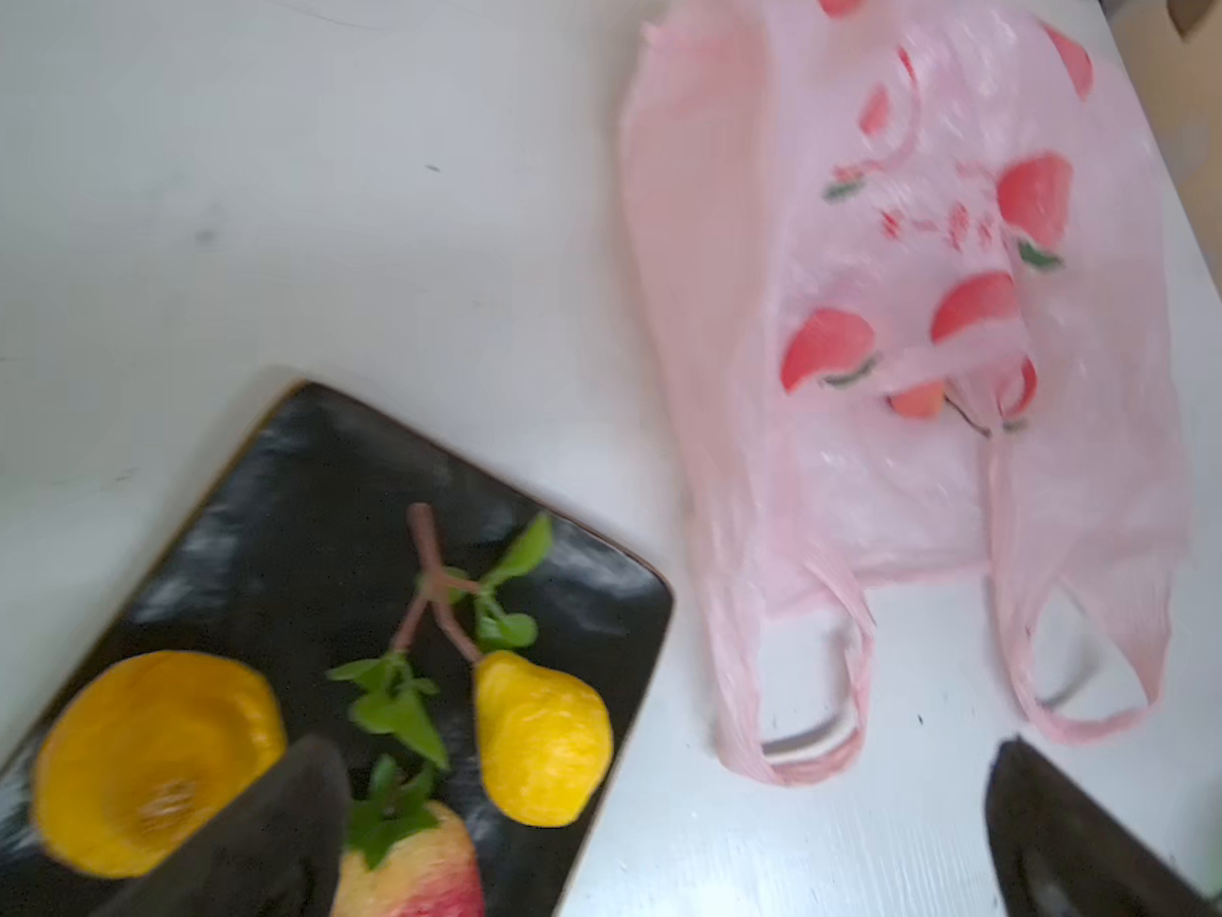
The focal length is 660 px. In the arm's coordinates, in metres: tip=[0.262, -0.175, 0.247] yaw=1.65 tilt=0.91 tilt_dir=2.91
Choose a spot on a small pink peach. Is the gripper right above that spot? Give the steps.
Small pink peach: pixel (918, 404)
Spot straight below the gripper: (481, 726)
Error right in the picture ≈ 0.252 m
Error up in the picture ≈ 0.167 m
Picture right, in the arm's axes = (cos(yaw), sin(yaw)) = (cos(1.65), sin(1.65)) = (-0.079, 0.997)
Picture up, in the arm's axes = (-sin(yaw), cos(yaw)) = (-0.997, -0.079)
Move = error right × picture right + error up × picture up = 0.252 × (-0.079, 0.997) + 0.167 × (-0.997, -0.079) = (-0.186, 0.238) m
Goal = tip + move = (0.262, -0.175) + (-0.186, 0.238) = (0.076, 0.063) m
Length of the move = √((-0.186)² + 0.238²) = 0.302 m
Lined up (within 0.02 m)? 0.302 ≥ 0.02, so no
